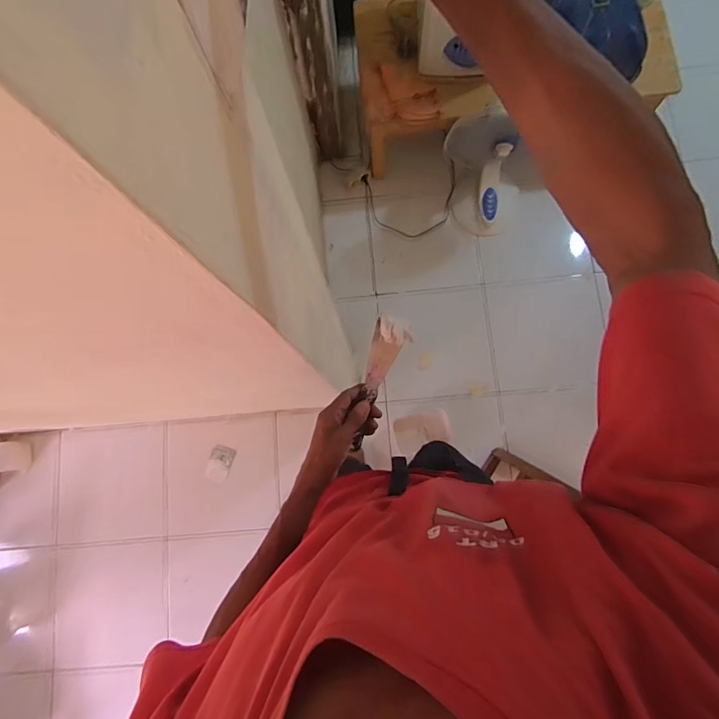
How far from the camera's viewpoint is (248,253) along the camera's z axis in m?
0.312

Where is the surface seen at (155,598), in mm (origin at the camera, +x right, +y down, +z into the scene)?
(-722, 849, 1490)

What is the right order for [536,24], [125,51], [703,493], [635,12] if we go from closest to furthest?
1. [125,51]
2. [703,493]
3. [536,24]
4. [635,12]

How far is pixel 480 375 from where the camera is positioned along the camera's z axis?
151.0cm

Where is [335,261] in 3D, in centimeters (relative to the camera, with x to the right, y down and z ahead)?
(-9.1, -37.8, 161.8)

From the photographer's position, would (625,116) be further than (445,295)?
No

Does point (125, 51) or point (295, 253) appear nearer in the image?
point (125, 51)

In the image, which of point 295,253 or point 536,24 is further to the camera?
point 295,253

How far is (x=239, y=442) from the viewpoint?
1.504m

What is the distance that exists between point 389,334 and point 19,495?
6.076 ft

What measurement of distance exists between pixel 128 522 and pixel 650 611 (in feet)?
5.625

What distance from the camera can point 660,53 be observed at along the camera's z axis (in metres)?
1.428

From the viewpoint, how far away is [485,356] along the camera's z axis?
1517 mm

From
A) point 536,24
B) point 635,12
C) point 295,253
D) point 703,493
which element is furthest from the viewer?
point 635,12

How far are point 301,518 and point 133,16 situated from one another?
47.5 cm

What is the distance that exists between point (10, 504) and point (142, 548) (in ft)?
1.983

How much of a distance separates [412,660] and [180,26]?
12.96 inches

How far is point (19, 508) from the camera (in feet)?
5.460

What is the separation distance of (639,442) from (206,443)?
1480mm

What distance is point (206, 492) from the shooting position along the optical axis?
1509 millimetres

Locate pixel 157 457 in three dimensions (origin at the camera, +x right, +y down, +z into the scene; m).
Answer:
(-0.729, 0.354, 1.513)

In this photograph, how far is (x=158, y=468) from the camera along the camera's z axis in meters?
1.516

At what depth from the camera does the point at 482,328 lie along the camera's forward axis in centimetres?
153.0
